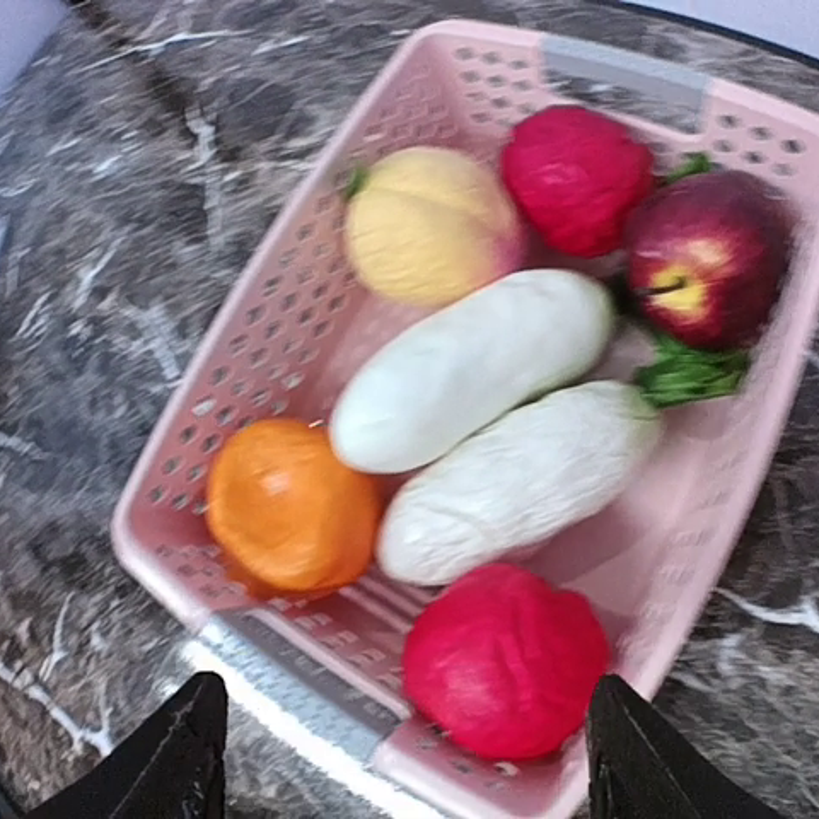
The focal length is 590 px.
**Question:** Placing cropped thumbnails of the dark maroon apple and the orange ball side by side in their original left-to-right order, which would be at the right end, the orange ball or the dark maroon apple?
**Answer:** The dark maroon apple

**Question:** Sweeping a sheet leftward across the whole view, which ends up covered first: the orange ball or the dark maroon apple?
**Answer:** The dark maroon apple

